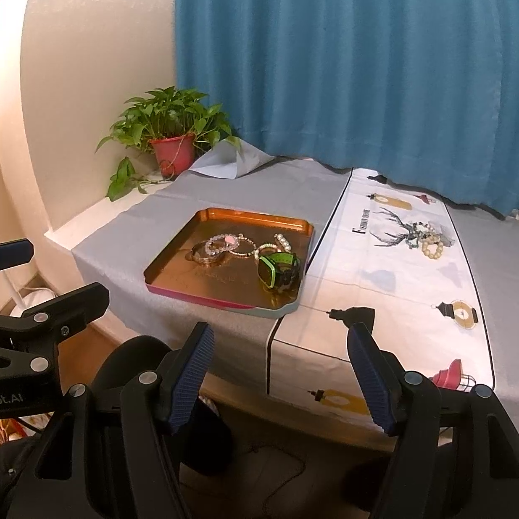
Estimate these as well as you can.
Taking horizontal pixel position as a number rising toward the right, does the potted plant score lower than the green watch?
yes
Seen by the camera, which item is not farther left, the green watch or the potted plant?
the green watch
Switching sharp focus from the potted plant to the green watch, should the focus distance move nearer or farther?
nearer
